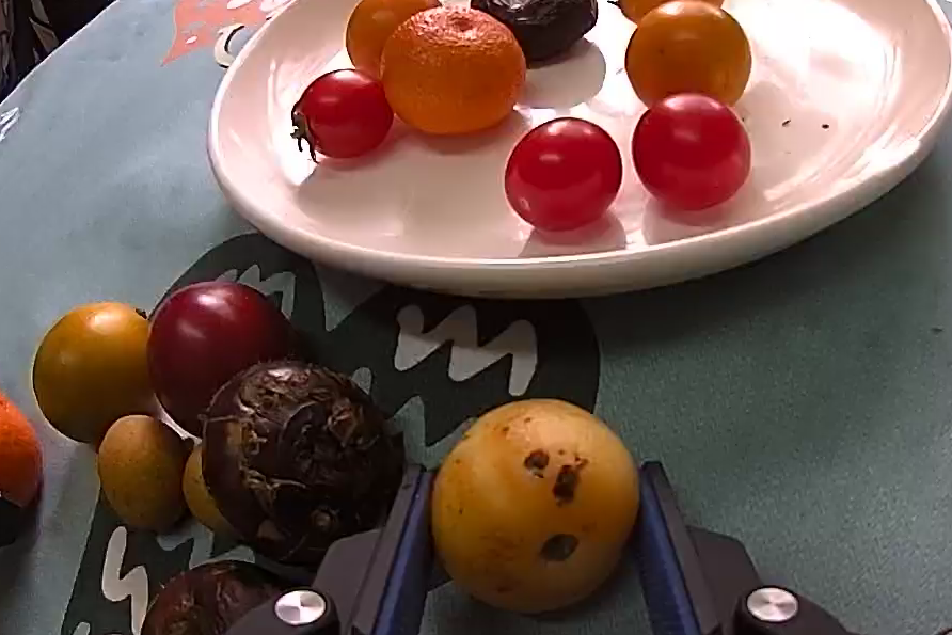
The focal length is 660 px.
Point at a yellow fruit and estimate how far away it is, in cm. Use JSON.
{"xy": [533, 508], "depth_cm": 10.2}
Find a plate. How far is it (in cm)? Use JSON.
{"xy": [853, 84], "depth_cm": 19.2}
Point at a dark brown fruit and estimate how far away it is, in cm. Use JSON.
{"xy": [550, 12], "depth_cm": 21.2}
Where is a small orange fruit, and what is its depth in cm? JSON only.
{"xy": [449, 65], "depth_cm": 18.1}
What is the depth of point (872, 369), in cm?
13.5
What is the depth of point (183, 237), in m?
0.210
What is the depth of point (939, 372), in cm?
13.0
